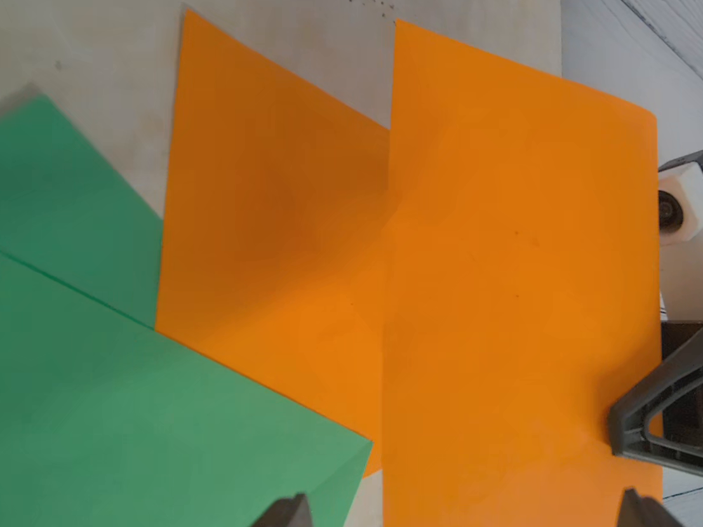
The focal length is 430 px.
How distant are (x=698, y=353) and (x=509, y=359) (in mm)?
74

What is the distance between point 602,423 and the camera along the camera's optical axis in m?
0.134

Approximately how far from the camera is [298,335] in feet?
0.674

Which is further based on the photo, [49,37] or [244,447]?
[244,447]

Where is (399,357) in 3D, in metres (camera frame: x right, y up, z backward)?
(0.015, -0.026, -0.126)

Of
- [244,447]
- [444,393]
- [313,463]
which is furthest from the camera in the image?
[313,463]

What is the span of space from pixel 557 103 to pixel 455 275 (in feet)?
0.227

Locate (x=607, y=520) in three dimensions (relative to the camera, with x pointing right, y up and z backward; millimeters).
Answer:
(90, -85, -134)

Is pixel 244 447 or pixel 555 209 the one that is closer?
pixel 555 209

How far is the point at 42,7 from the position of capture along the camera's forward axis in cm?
13.4

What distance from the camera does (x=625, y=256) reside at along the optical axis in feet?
0.461

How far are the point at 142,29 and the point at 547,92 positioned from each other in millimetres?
132

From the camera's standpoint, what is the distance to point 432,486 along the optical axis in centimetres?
12.7

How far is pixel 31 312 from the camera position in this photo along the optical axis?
0.449 feet

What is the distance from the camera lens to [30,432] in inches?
5.46

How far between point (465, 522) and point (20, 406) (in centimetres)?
12.7

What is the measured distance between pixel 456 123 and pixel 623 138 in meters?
0.069

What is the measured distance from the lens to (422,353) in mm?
127

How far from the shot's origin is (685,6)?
418 millimetres

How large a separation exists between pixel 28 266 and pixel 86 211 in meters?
0.019

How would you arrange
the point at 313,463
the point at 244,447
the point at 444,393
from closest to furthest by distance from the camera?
the point at 444,393 → the point at 244,447 → the point at 313,463

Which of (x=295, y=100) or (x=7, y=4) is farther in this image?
(x=295, y=100)

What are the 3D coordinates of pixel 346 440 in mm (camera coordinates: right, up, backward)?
(0, -88, -234)
